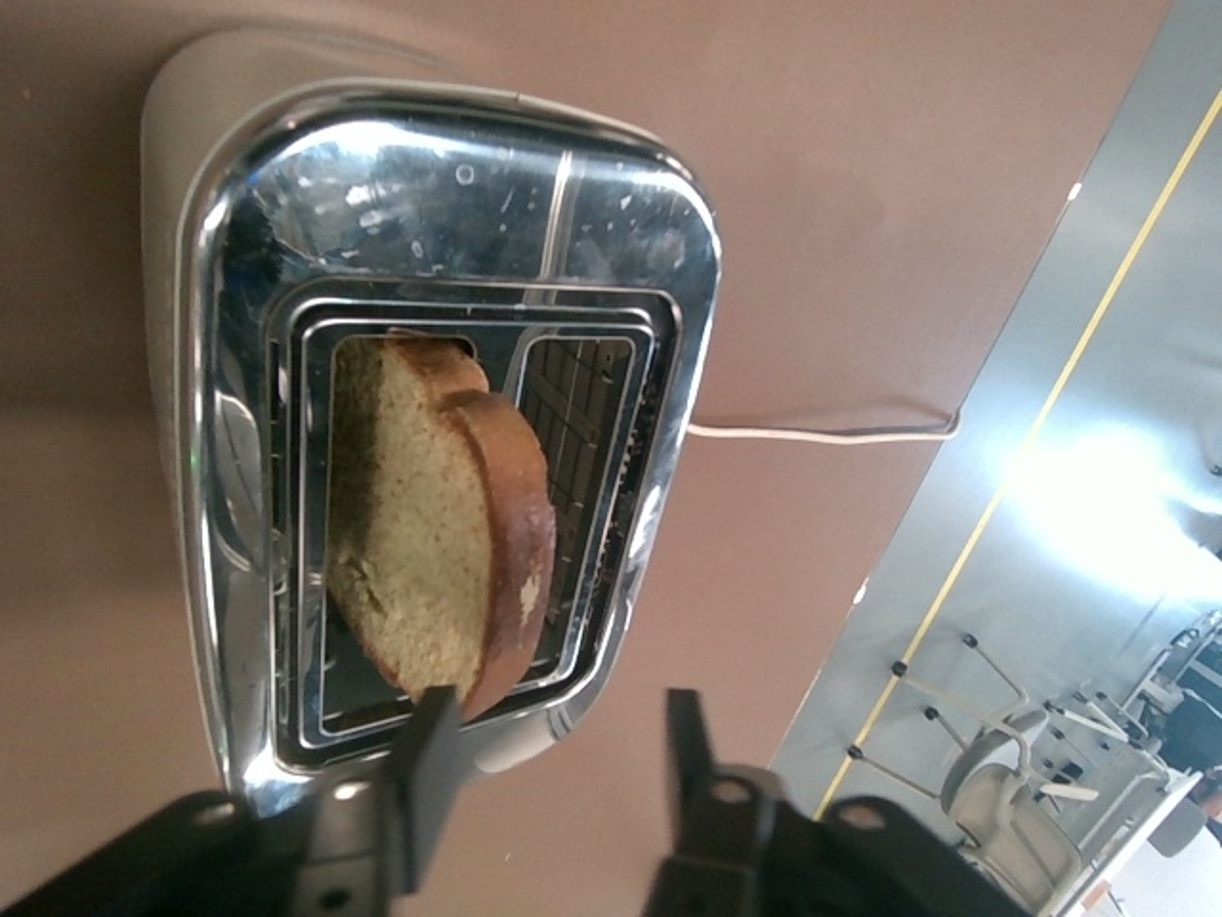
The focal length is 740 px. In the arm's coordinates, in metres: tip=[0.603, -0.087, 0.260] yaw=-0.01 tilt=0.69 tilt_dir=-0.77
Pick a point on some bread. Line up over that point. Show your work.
Bread: pixel (434, 526)
Going straight down, the gripper lands at: (507, 640)
Offset right in the picture ≈ -0.006 m
Offset up in the picture ≈ 0.022 m
Picture right, in the arm's axes = (cos(yaw), sin(yaw)) = (cos(-0.01), sin(-0.01)) = (1.000, -0.010)
Picture up, in the arm's axes = (-sin(yaw), cos(yaw)) = (0.010, 1.000)
Move = offset right × picture right + offset up × picture up = -0.006 × (1.000, -0.010) + 0.022 × (0.010, 1.000) = (-0.006, 0.022) m
Goal = tip + move = (0.603, -0.087) + (-0.006, 0.022) = (0.597, -0.065) m
Length of the move = √((-0.006)² + 0.022²) = 0.023 m
Lined up already (within 0.02 m)? 0.023 ≥ 0.02, so no
